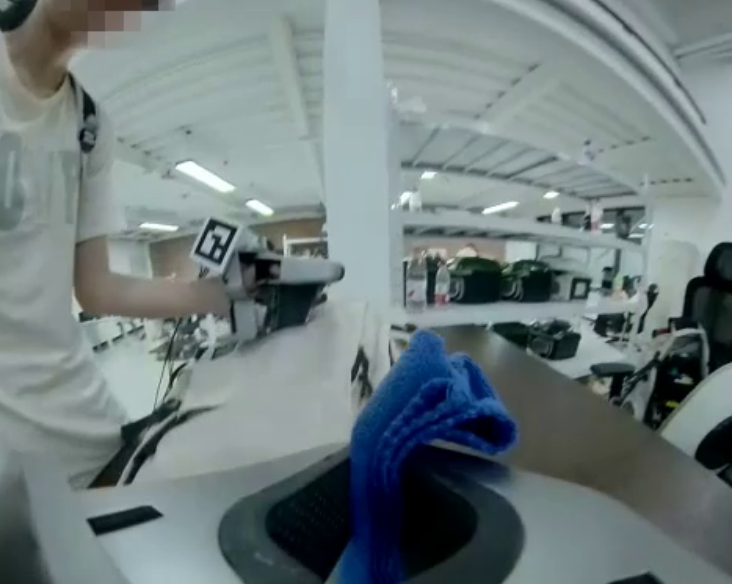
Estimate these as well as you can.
> What is the direct line distance between the cloth at [411, 431] and the backpack at [268, 379]?
203 mm
> What is the direct line distance between the point at [427, 476] and the point at [438, 154]?
1519 mm
> What is the direct line distance between the point at [535, 412] and the point at [276, 124]?
3202 mm
> What is the direct line distance between the point at [391, 292] and the point at [386, 395]?
781 mm
> How far back from the lens is the cloth at [411, 431]?
75 mm
